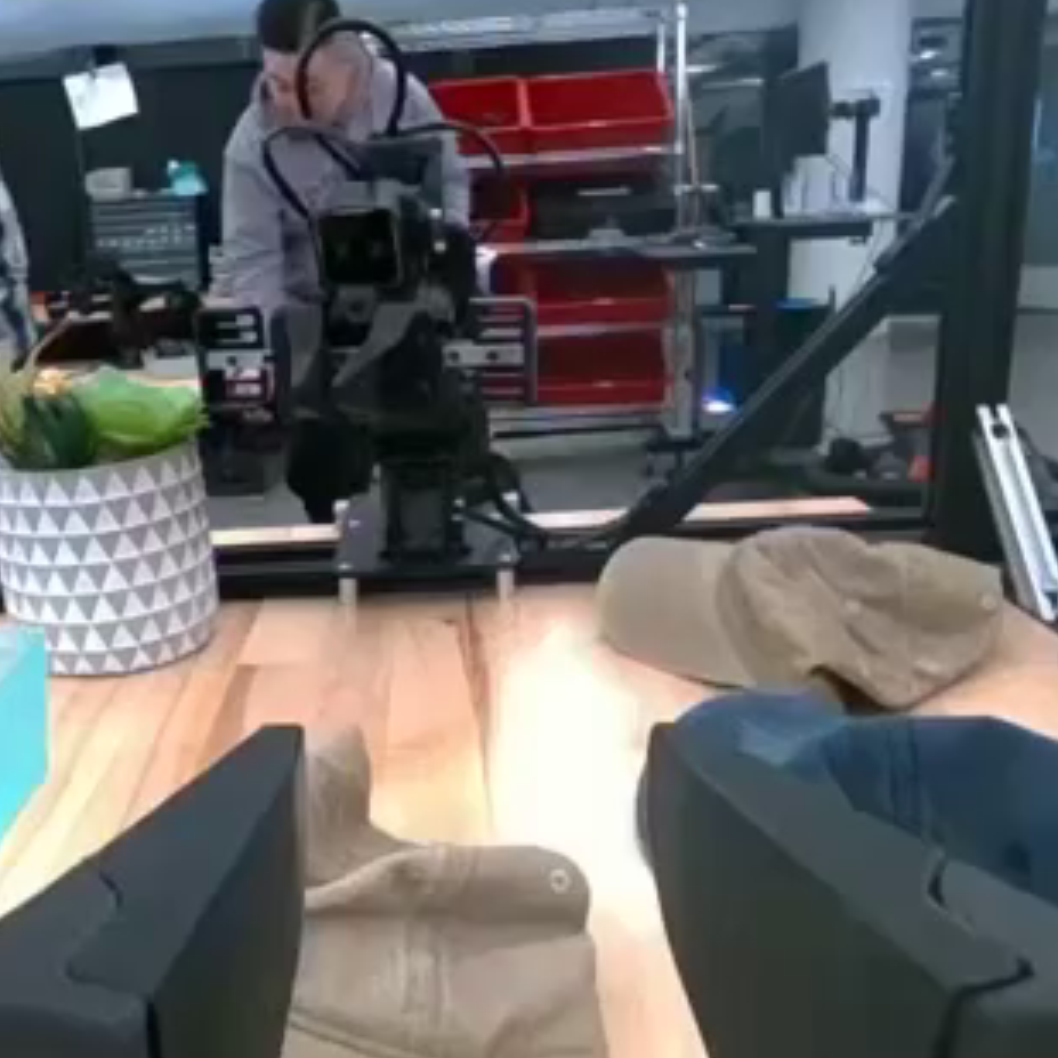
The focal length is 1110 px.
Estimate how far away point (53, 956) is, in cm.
6.3
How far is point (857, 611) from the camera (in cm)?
57.7
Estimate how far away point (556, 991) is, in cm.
34.3
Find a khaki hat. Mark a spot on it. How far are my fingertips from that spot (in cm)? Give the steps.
Where the fingertips would meet: pixel (485, 785), depth ≈ 11.0 cm
Khaki hat: pixel (778, 611), depth ≈ 55.8 cm
Forward = object depth − fingertip depth = 55.8 − 11.0 = 44.8 cm
Right of the fingertips ≈ 19.0 cm
Down from the fingertips ≈ -0.9 cm
Total distance = √(forward² + right² + down²) = √(44.8² + 19.0² + (-0.9)²) = 48.7 cm
